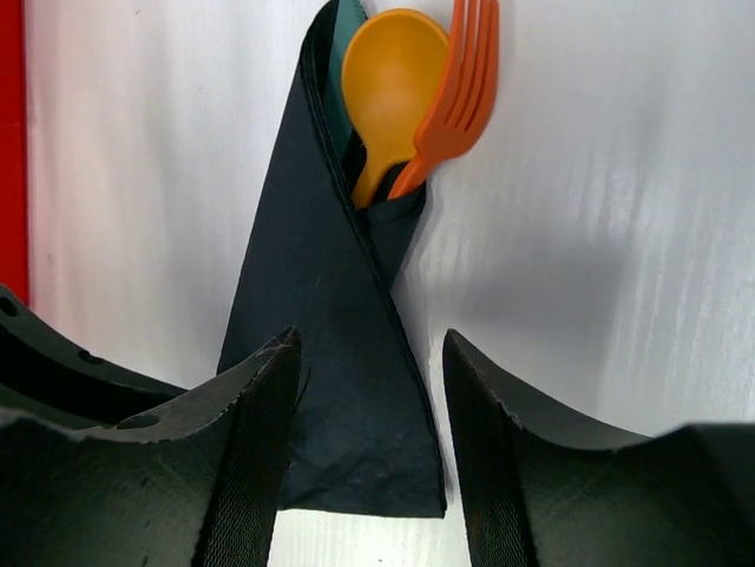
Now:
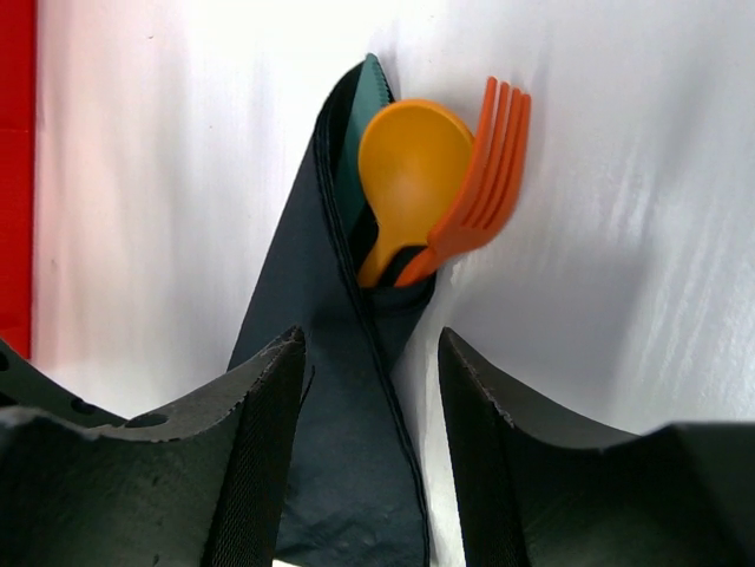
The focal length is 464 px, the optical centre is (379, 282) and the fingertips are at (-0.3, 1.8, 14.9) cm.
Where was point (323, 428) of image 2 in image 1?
[328, 359]
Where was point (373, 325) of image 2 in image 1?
[370, 241]
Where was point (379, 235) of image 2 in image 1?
[367, 157]
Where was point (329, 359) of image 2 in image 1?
[330, 283]
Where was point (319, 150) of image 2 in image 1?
[306, 73]
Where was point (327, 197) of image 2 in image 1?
[317, 117]
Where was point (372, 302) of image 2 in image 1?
[367, 219]
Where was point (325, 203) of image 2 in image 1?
[315, 123]
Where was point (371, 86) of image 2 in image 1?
[349, 14]
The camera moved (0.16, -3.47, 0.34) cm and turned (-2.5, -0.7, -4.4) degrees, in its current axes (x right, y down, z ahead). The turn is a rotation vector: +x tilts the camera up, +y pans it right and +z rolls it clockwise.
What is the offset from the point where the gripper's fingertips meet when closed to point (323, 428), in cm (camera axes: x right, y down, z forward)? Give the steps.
In image 1: (328, 359)
Lens distortion: small
Without the rotation = (328, 359) rotated by (2.5, 0.7, 4.4) degrees = (329, 334)
Parallax in y = 334 - 428 = -94 px
Pixels from centre = 334 - 282 = 52 px
Depth = (focal length * move down - pixels from centre * move ahead) / parallax = (464 * (-3.47) - 52 * 0.34) / (-94) = (-1610.08 - 17.68) / (-94) = -1627.76 / (-94) = 17.3 cm
Right of the camera = (x - centre x) * depth / focal length = (323 - 379) * 17.3 / 464 = -2.1 cm
Down from the camera = (y - centre y) * depth / focal length = (428 - 282) * 17.3 / 464 = 5.4 cm
Offset = (right, down, depth) - fingertips = (-2.1, 5.4, 17.3) - (-0.3, 1.8, 14.9) = (-1.8, 3.6, 2.4) cm
Between the fingers? no
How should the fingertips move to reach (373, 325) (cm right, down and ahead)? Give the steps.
In image 1: (370, 241)
Lens distortion: small
Without the rotation = (370, 241) rotated by (2.5, 0.7, 4.4) degrees = (380, 220)
Parallax in y = 220 - 325 = -105 px
Pixels from centre = 220 - 282 = -62 px
Depth = (focal length * move down - pixels from centre * move ahead) / parallax = (464 * (-3.47) - (-62) * 0.34) / (-105) = (-1610.08 - (-21.08)) / (-105) = -1589 / (-105) = 15.1 cm
Right of the camera = (x - centre x) * depth / focal length = (373 - 379) * 15.1 / 464 = -0.2 cm
Down from the camera = (y - centre y) * depth / focal length = (325 - 282) * 15.1 / 464 = 1.4 cm
Offset = (right, down, depth) - fingertips = (-0.2, 1.4, 15.1) - (-0.3, 1.8, 14.9) = (0.1, -0.4, 0.2) cm
Between the fingers? yes
